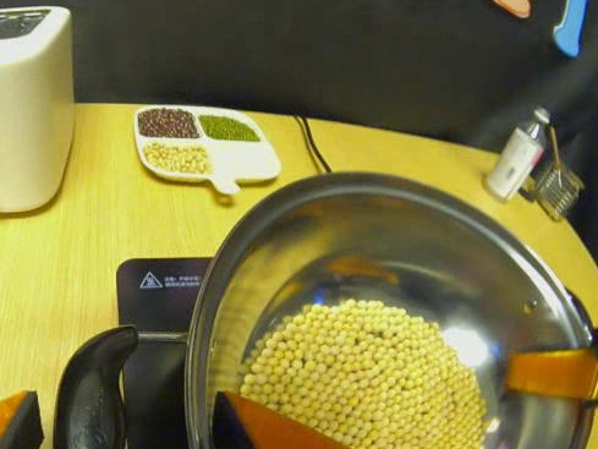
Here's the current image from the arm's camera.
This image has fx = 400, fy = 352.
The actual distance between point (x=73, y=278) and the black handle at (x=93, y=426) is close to 17.6 cm.
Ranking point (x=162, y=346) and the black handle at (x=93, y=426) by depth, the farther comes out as point (x=162, y=346).
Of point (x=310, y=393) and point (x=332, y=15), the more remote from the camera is point (x=332, y=15).
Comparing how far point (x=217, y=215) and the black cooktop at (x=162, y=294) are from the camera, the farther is point (x=217, y=215).
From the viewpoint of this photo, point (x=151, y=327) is 20.1 cm away.
